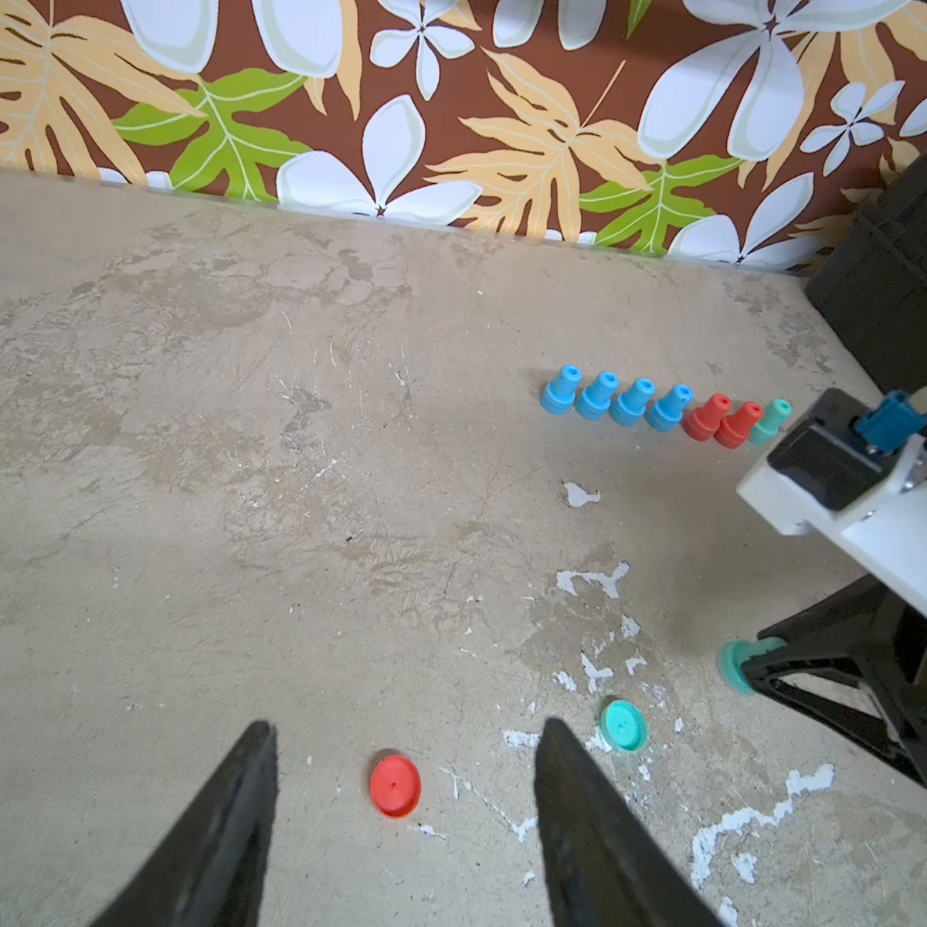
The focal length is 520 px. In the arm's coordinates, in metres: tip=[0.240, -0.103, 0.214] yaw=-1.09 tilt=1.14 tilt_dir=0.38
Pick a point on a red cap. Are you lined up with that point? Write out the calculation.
Red cap: pixel (395, 780)
Going straight down, the gripper lands at: (323, 836)
Error right in the picture ≈ 0.034 m
Error up in the picture ≈ 0.023 m
Picture right, in the arm's axes = (cos(yaw), sin(yaw)) = (cos(-1.09), sin(-1.09)) = (0.462, -0.887)
Picture up, in the arm's axes = (-sin(yaw), cos(yaw)) = (0.887, 0.462)
Move = error right · picture right + error up · picture up = 0.034 · (0.462, -0.887) + 0.023 · (0.887, 0.462) = (0.036, -0.020) m
Target = tip + move = (0.240, -0.103) + (0.036, -0.020) = (0.276, -0.123) m
Distance to move = √(0.036² + (-0.020)²) = 0.041 m
Lined up (within 0.02 m)? 0.041 ≥ 0.02, so no
